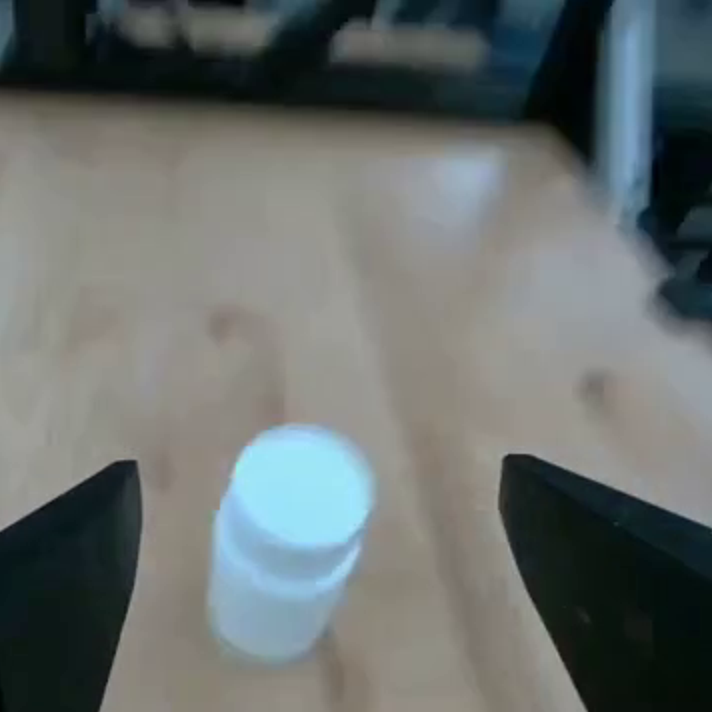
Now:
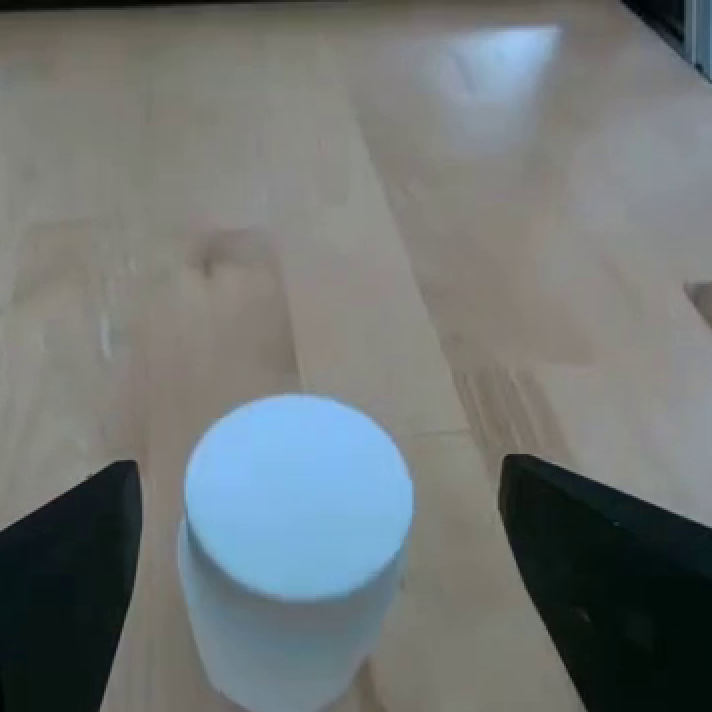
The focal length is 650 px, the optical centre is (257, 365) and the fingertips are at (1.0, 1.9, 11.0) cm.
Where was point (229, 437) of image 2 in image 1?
[259, 461]
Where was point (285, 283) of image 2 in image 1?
[278, 352]
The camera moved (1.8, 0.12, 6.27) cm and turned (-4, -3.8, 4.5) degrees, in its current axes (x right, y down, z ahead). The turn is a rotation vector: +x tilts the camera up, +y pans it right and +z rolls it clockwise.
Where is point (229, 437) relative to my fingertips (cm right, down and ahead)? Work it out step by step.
Match in image 1: (259, 461)
Lens distortion: small
Without the rotation = (259, 461) rotated by (4, 3.8, -4.5) degrees = (308, 413)
Disparity in x = 308 - 229 = 79 px
Pixels from centre = 308 - 257 = 51 px
Depth = (focal length · move right - pixels from centre · move ahead) / disparity = (650 · 1.8 - 51 · 6.27) / 79 = (1170 - 319.77) / 79 = 850.23 / 79 = 10.8 cm
Right of the camera = (x - centre x) · depth / focal length = (229 - 257) · 10.8 / 650 = -0.5 cm
Down from the camera = (y - centre y) · depth / focal length = (437 - 365) · 10.8 / 650 = 1.2 cm
From the fingertips = (right, down, depth) - fingertips = (-0.5, 1.2, 10.8) - (1.0, 1.9, 11.0) = (-1.5, -0.7, -0.2) cm
Between the fingers? yes
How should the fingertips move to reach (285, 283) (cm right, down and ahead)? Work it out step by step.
Match in image 1: (278, 352)
Lens distortion: small
Without the rotation = (278, 352) rotated by (4, 3.8, -4.5) degrees = (319, 303)
Disparity in x = 319 - 285 = 34 px
Pixels from centre = 319 - 257 = 62 px
Depth = (focal length · move right - pixels from centre · move ahead) / disparity = (650 · 1.8 - 62 · 6.27) / 34 = (1170 - 388.74) / 34 = 781.26 / 34 = 23.0 cm
Right of the camera = (x - centre x) · depth / focal length = (285 - 257) · 23.0 / 650 = 1.0 cm
Down from the camera = (y - centre y) · depth / focal length = (283 - 365) · 23.0 / 650 = -2.9 cm
From the fingertips = (right, down, depth) - fingertips = (1.0, -2.9, 23.0) - (1.0, 1.9, 11.0) = (0.0, -4.8, 12.0) cm
Between the fingers? no
